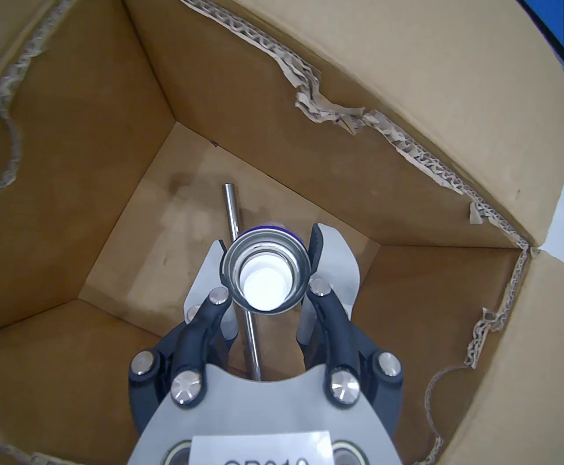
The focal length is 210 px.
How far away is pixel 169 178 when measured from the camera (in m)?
0.244

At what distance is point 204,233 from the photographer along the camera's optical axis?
0.253 meters

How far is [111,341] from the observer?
0.625 feet

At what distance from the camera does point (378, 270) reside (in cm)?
28.8

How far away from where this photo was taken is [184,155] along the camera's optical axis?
24.9cm

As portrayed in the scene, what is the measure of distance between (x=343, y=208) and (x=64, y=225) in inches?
10.32

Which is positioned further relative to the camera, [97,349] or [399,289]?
[399,289]

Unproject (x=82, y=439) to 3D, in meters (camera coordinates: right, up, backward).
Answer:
(-0.115, -0.119, -0.106)

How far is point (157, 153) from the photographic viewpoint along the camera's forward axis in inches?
9.48

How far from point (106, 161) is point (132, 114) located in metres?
0.046

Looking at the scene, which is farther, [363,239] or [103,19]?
[363,239]

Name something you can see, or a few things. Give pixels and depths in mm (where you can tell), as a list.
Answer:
- metal can [263, 281]
- thin metal rod [232, 210]: 248 mm
- open cardboard box [308, 145]

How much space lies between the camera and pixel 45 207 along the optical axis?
13.2cm

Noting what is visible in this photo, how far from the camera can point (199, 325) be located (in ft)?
0.253

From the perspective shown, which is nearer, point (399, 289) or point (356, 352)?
point (356, 352)

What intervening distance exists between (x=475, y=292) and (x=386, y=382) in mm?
147

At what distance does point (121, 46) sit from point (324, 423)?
222mm

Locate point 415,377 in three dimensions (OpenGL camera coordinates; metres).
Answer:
(0.111, -0.122, -0.174)
